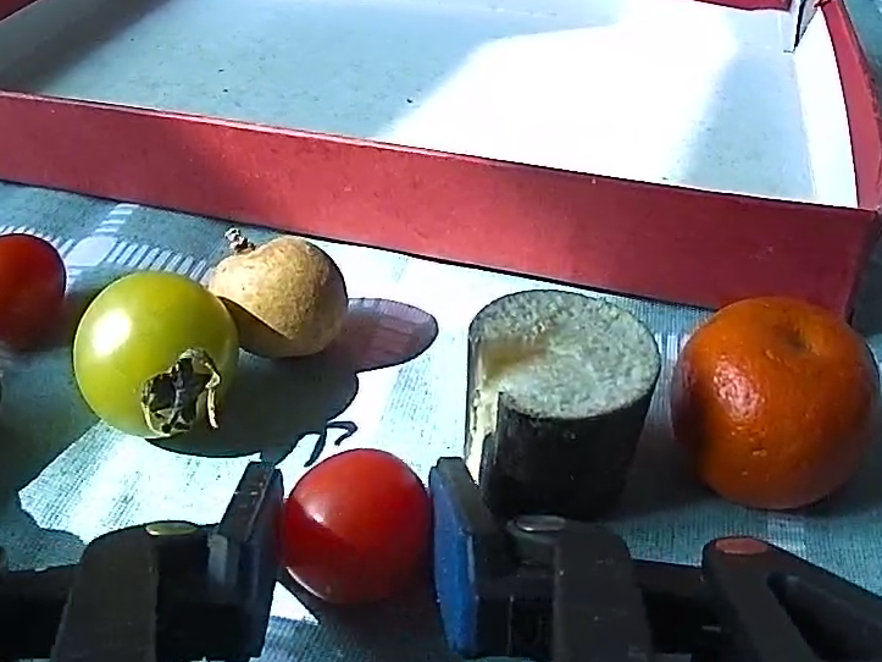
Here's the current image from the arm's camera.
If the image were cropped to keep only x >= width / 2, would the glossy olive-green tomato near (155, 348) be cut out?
yes
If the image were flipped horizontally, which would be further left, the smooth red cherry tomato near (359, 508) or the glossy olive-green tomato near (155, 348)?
the smooth red cherry tomato
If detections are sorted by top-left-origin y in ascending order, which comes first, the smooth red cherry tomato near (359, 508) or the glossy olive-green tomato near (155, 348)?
the glossy olive-green tomato
